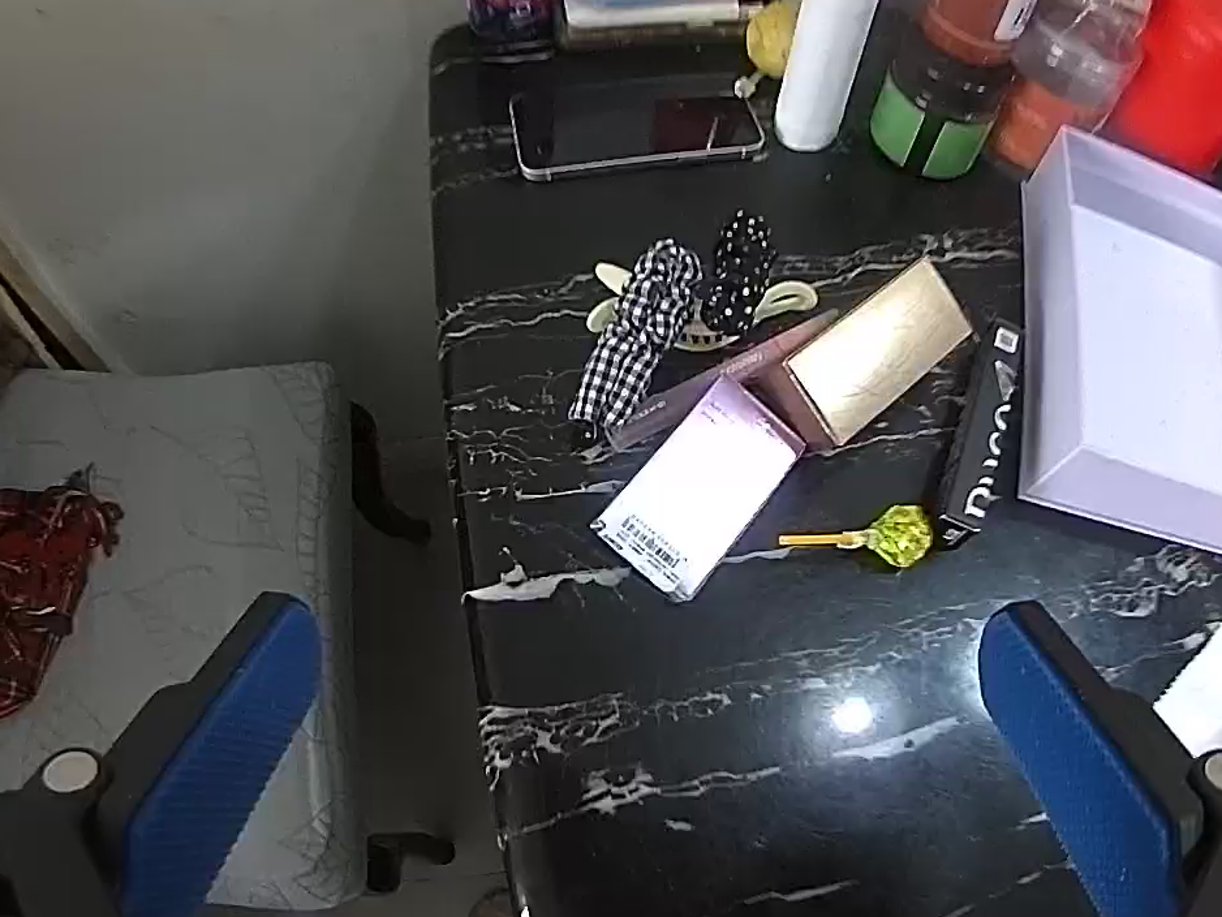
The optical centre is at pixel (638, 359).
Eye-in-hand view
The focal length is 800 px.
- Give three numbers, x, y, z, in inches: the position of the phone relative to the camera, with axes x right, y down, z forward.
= (-0.7, -5.7, 18.2)
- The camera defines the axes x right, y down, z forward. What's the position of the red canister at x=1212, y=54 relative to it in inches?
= (13.3, -7.3, 14.0)
